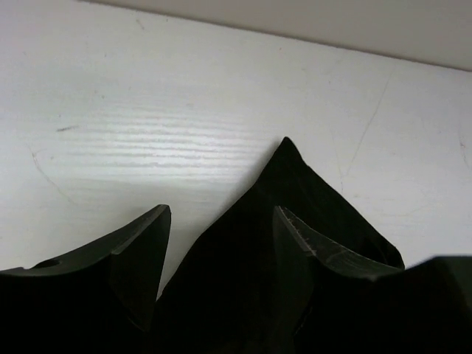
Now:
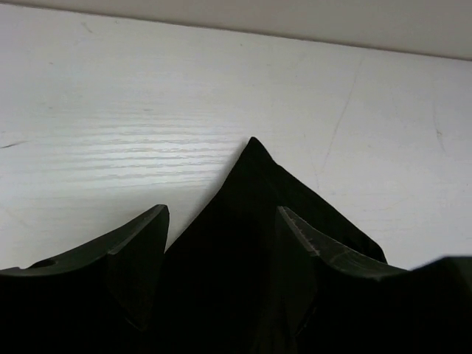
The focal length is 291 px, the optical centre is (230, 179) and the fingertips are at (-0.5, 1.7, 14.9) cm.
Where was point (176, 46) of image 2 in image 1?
[220, 46]
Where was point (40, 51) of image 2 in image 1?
[96, 43]
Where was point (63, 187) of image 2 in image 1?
[109, 171]
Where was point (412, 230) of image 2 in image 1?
[430, 237]
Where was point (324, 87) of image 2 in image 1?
[355, 93]
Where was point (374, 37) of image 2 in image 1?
[406, 49]
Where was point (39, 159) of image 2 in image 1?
[89, 143]
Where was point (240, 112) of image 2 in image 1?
[276, 112]
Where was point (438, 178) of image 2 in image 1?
[458, 189]
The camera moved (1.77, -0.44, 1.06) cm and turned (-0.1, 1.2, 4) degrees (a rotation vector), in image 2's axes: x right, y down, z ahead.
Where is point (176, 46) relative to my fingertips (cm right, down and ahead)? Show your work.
In image 1: (220, 46)
Lens distortion: small
With the camera's turn undone = (220, 46) rotated by (0.1, -1.2, -4) degrees = (205, 46)
Shift in x = 205 - 176 = 29 px
Pixels from centre = 205 - 230 = -25 px
Depth = (focal length * move right - pixels from centre * move ahead) / shift = (291 * 1.77 - (-25) * 1.06) / 29 = (515.07 - (-26.5)) / 29 = 541.57 / 29 = 18.7 cm
Right of the camera: about -3.5 cm
Down from the camera: about -8.7 cm
Offset = (right, down, depth) - fingertips = (-3.5, -8.7, 18.7) - (-0.5, 1.7, 14.9) = (-3.0, -10.4, 3.8) cm
If I closed now, would that point be between the fingertips? no
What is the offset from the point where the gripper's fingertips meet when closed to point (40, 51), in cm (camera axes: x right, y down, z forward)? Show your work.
In image 1: (96, 43)
Lens distortion: small
With the camera's turn undone = (96, 43) rotated by (0.1, -1.2, -4) degrees = (79, 51)
Shift in x = 79 - 40 = 39 px
Pixels from centre = 79 - 230 = -151 px
Depth = (focal length * move right - pixels from centre * move ahead) / shift = (291 * 1.77 - (-151) * 1.06) / 39 = (515.07 - (-160.06)) / 39 = 675.13 / 39 = 17.3 cm
Right of the camera: about -11.5 cm
Down from the camera: about -7.8 cm
Offset = (right, down, depth) - fingertips = (-11.5, -7.8, 17.3) - (-0.5, 1.7, 14.9) = (-11.0, -9.5, 2.4) cm
If I closed now, would that point be between the fingertips? no
